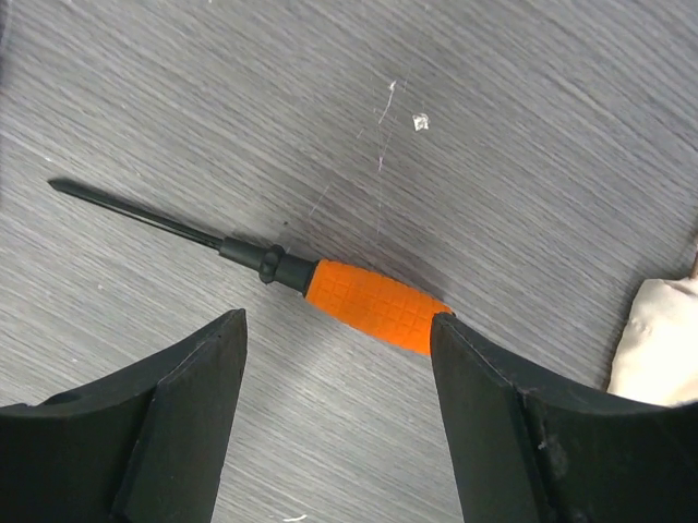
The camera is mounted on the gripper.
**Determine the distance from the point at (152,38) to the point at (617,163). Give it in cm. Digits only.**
20.8

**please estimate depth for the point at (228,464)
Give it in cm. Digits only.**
22.0

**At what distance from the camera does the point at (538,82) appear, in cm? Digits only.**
18.2

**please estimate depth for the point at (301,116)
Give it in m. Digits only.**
0.183

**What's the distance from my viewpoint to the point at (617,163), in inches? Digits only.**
7.5

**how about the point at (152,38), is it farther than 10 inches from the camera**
no

